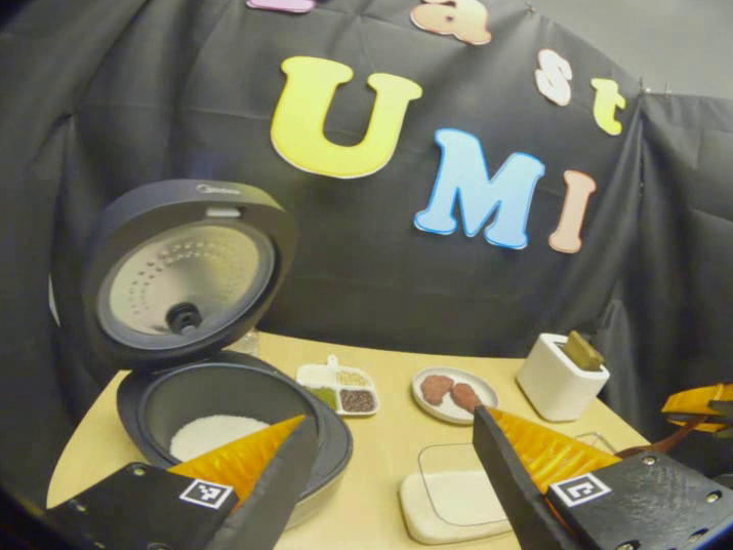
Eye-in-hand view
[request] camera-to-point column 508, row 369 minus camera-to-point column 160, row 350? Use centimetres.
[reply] 56.6 centimetres
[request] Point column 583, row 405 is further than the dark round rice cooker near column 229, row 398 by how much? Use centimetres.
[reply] 17.6 centimetres
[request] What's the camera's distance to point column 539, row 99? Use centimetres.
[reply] 78.5 centimetres
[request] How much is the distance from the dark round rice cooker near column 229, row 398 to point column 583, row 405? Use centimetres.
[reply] 75.1 centimetres
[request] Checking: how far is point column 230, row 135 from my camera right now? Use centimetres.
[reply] 67.8 centimetres
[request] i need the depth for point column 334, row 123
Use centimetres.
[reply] 72.2 centimetres
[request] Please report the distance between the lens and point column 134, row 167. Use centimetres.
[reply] 63.1 centimetres
